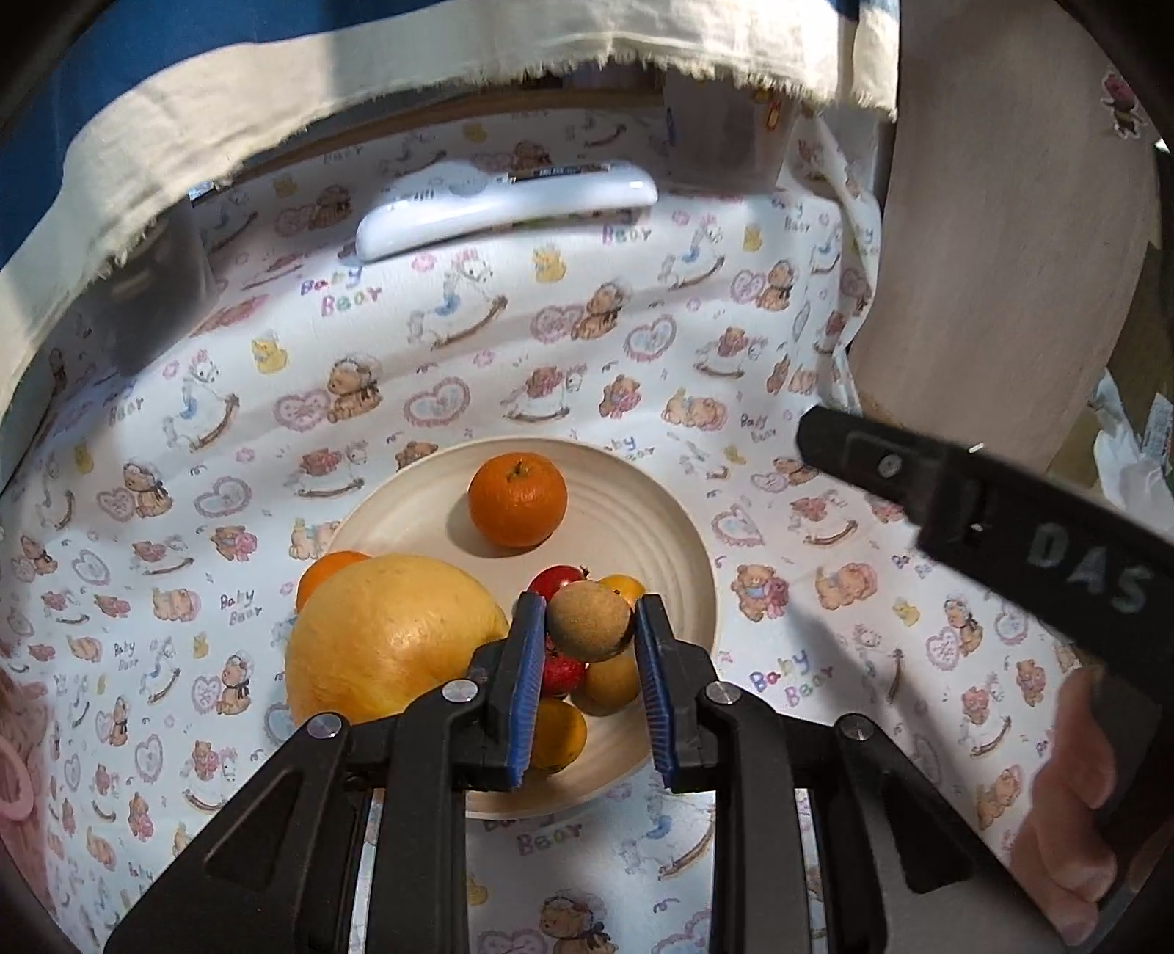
- To grasp the orange seen at (515, 492), what opening width is needed (centimetres)?
- 4.8 cm
- What distance separates the big yellow fruit seen at (393, 627) from the camera (centimetres)?
- 11.1 cm
- what is distance between the big yellow fruit seen at (393, 627) and the orange seen at (515, 492)
Answer in centimetres.
- 10.6 cm
- So how far away from us is the orange seen at (515, 492) in this picture (centimetres)?
- 20.9 cm
